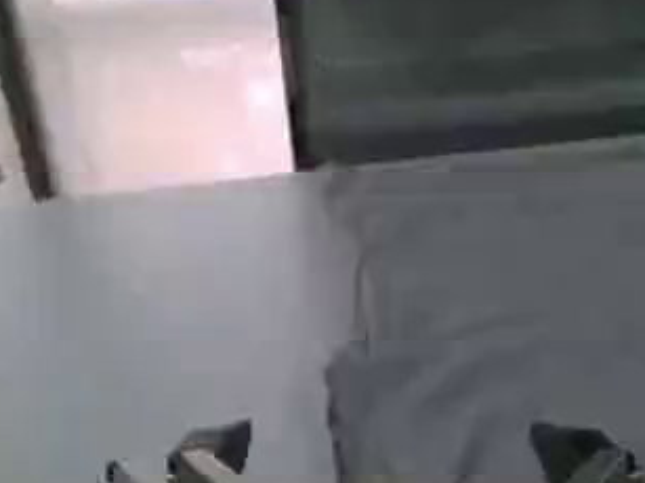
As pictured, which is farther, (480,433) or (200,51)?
(200,51)

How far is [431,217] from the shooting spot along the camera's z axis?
53.5 cm

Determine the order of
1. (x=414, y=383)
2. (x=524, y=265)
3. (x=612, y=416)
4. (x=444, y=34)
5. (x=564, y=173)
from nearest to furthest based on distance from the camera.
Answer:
1. (x=612, y=416)
2. (x=414, y=383)
3. (x=524, y=265)
4. (x=564, y=173)
5. (x=444, y=34)

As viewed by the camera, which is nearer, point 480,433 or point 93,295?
point 480,433

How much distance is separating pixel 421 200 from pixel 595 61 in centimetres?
100.3

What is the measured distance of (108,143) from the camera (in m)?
1.817

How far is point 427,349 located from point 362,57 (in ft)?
4.122

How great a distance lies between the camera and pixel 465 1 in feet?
4.896

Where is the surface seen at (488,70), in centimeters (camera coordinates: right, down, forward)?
(33.7, -34.6, 140.2)

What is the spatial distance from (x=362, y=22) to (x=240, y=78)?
0.383 metres

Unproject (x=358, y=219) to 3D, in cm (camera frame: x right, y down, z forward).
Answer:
(2.9, -1.7, 54.6)

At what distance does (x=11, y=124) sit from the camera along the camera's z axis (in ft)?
5.884

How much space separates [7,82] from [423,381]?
1.705 metres

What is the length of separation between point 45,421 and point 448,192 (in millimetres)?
371

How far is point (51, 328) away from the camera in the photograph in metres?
0.429

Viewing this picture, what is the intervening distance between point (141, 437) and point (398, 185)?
36.0cm

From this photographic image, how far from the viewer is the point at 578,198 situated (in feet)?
1.769

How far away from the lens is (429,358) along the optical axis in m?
0.349

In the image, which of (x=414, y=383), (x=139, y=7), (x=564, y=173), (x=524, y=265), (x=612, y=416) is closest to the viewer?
(x=612, y=416)

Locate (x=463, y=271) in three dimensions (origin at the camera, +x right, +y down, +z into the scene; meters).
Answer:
(0.090, 0.020, 0.441)

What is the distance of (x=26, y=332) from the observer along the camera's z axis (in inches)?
16.81

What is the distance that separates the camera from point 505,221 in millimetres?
510

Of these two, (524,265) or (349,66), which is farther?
(349,66)
